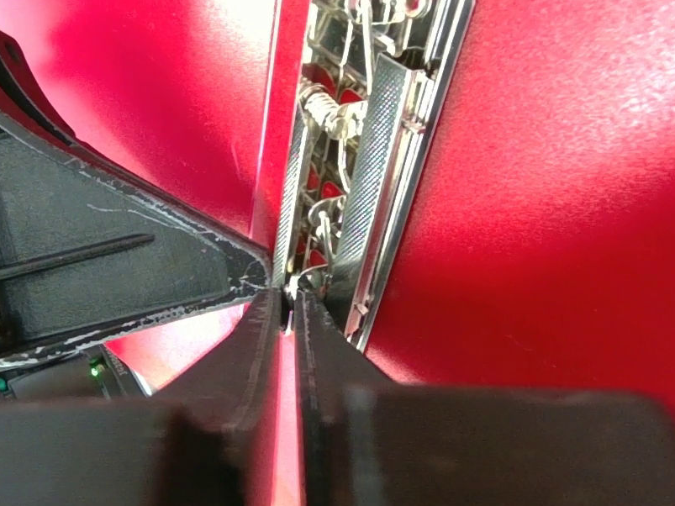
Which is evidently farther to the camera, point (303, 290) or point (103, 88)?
point (103, 88)

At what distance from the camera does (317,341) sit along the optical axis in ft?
0.34

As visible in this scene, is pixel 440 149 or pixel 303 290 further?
pixel 303 290

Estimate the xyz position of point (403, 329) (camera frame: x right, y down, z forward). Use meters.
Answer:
(0.015, 0.018, 0.130)

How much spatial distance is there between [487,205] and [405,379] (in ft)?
0.18

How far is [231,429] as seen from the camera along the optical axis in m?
0.04

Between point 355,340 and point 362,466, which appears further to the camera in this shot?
point 355,340

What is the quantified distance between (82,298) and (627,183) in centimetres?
12.8

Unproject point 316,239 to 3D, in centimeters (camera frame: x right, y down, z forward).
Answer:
(-0.6, -0.4, 13.9)

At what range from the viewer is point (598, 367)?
0.10m

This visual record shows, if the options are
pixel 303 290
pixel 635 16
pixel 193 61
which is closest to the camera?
pixel 635 16

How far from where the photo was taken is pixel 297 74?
12.7cm

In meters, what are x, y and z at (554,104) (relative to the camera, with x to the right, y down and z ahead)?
(0.033, -0.023, 0.085)

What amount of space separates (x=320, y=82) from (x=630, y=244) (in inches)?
2.78

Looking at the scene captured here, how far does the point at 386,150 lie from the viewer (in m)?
0.11

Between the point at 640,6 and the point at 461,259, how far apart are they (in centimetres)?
5.2

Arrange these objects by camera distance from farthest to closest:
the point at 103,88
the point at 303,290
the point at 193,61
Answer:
1. the point at 103,88
2. the point at 193,61
3. the point at 303,290

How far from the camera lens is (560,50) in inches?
3.20

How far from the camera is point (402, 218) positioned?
0.384ft

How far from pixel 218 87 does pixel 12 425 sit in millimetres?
142

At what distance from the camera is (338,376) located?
8.6 cm

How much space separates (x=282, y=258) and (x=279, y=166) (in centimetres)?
2.5

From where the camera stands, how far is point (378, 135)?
0.362 feet
